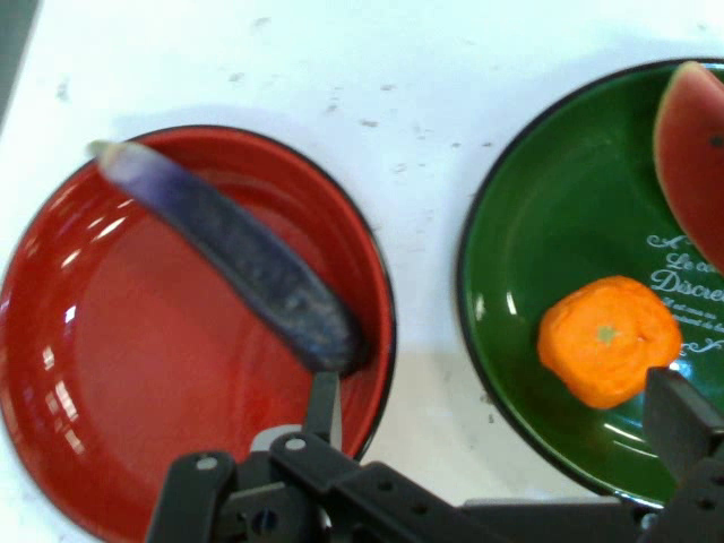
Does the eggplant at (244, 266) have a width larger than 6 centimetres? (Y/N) N.
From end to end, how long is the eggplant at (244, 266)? 18.2 centimetres.
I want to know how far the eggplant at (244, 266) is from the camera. 36.2 centimetres.
